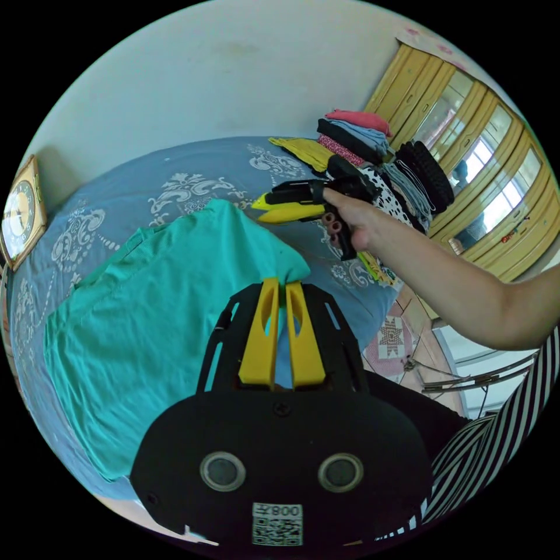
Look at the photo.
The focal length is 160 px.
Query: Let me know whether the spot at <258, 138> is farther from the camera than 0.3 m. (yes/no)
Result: Yes
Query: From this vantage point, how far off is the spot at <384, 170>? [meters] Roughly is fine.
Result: Depth: 0.77 m.
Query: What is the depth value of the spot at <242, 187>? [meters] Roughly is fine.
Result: The depth is 0.38 m.
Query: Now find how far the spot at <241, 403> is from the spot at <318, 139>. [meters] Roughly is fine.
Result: I get 1.19 m.
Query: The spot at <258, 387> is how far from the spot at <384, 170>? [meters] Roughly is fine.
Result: roughly 1.23 m
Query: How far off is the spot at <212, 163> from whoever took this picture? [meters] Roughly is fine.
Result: It's about 0.41 m away.
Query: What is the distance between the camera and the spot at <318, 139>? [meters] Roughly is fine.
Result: Depth: 0.75 m.
